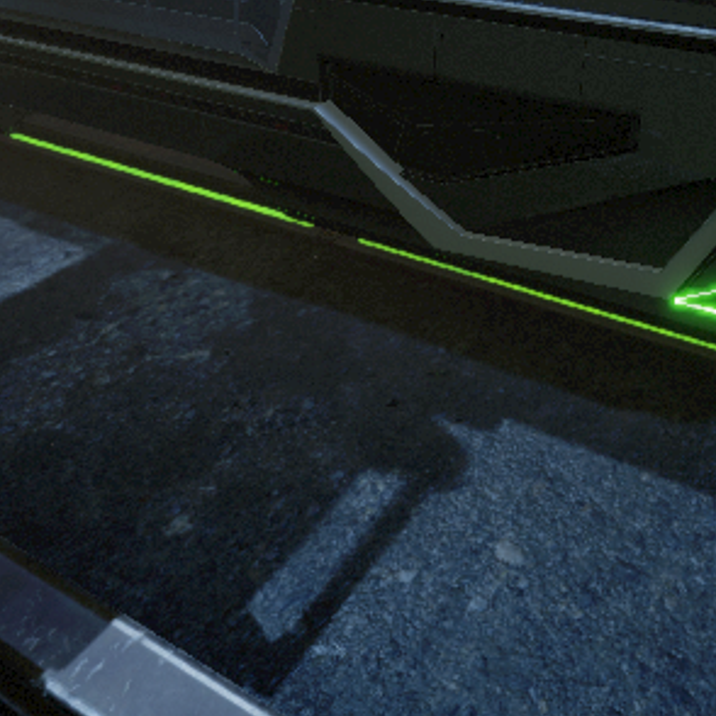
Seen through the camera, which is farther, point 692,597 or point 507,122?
point 507,122

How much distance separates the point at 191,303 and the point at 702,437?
6.82m

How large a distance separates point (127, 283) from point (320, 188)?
339 centimetres

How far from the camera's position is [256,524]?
8.03 metres

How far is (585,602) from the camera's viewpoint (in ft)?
22.9

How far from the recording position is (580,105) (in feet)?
23.1

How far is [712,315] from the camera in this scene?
7943mm

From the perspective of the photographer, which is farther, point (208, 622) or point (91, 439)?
point (91, 439)

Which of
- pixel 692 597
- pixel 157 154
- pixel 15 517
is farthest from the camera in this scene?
pixel 157 154

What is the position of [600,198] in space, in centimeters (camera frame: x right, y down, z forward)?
(246, -163, 747)

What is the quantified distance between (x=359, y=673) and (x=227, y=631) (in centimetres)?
119

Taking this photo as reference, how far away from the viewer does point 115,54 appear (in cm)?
1060

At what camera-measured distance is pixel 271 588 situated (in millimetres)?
7464

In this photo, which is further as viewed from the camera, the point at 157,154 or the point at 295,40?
the point at 157,154

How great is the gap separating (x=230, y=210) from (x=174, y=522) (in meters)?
6.10

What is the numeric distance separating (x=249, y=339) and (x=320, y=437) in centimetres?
209

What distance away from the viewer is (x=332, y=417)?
9.09 m

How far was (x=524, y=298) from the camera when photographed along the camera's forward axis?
10262 mm

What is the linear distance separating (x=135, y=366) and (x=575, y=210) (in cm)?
565

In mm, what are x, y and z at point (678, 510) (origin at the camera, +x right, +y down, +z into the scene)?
(3179, 1460, 7617)

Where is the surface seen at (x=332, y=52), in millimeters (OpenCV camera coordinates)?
(-273, -3437, 8398)

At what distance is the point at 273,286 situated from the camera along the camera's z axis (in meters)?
11.3

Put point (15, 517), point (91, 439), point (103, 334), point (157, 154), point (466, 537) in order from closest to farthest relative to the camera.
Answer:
point (466, 537)
point (15, 517)
point (91, 439)
point (103, 334)
point (157, 154)
